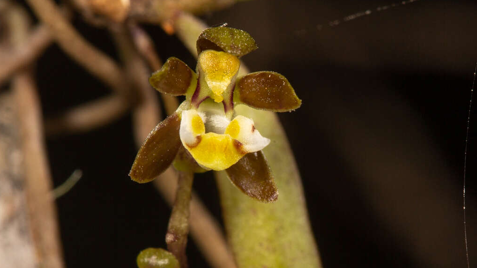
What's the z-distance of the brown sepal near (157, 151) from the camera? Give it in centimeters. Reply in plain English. In this image, the depth of the brown sepal near (157, 151) is roughly 8.4 cm.
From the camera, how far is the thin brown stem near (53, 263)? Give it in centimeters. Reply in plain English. The photo places the thin brown stem near (53, 263) at a depth of 10.1 cm.
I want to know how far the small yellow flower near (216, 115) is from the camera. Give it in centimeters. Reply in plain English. In camera coordinates, the small yellow flower near (216, 115) has a depth of 8.8 cm.
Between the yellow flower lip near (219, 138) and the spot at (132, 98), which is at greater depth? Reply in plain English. Ranking the yellow flower lip near (219, 138) and the spot at (132, 98) by depth, the farther comes out as the spot at (132, 98).
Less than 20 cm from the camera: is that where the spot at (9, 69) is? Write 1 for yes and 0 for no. 1
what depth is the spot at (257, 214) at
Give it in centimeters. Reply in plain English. The spot at (257, 214) sits 9.2 cm from the camera.
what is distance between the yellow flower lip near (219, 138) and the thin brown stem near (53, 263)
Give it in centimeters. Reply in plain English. The yellow flower lip near (219, 138) and the thin brown stem near (53, 263) sit about 2.8 cm from each other.
